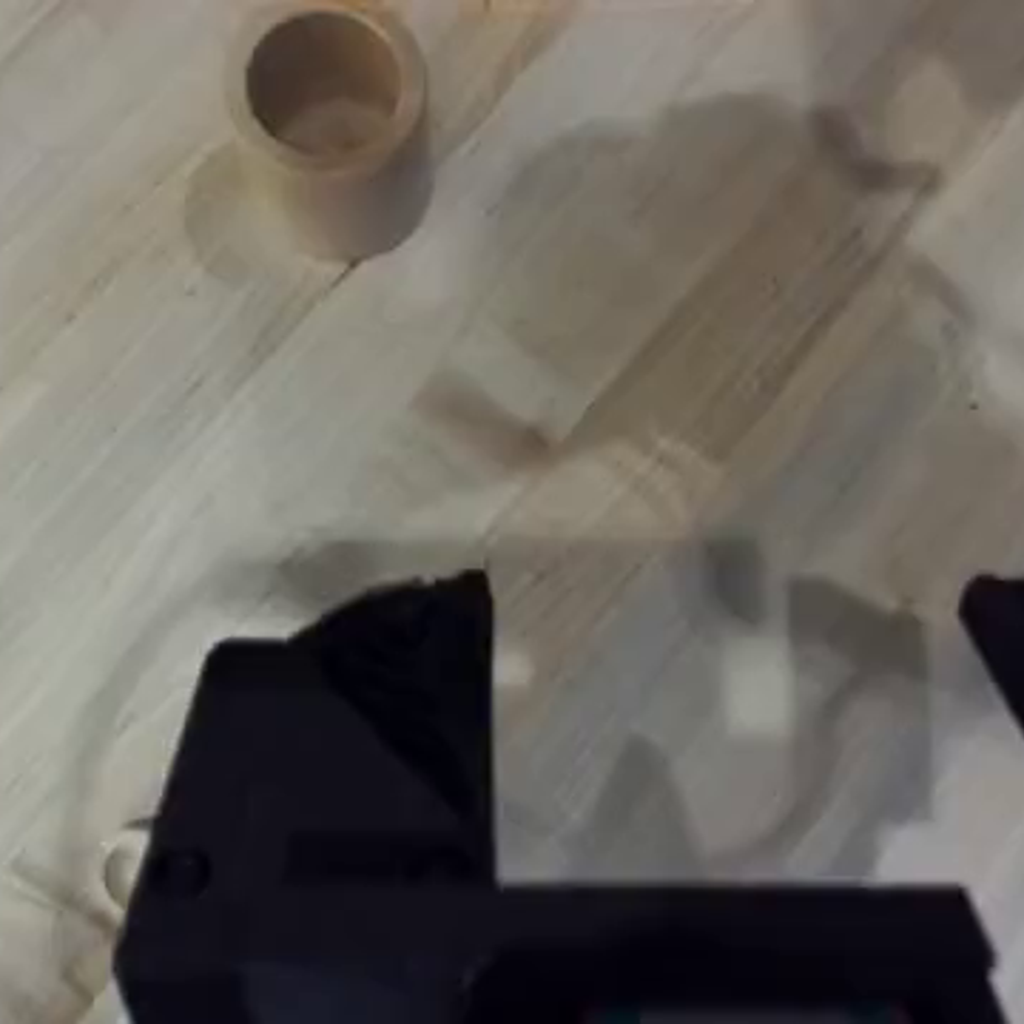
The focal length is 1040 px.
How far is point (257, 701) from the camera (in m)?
0.124
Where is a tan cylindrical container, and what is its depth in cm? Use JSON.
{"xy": [328, 72], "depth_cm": 31.7}
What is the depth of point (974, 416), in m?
0.345
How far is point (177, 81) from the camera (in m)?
0.353
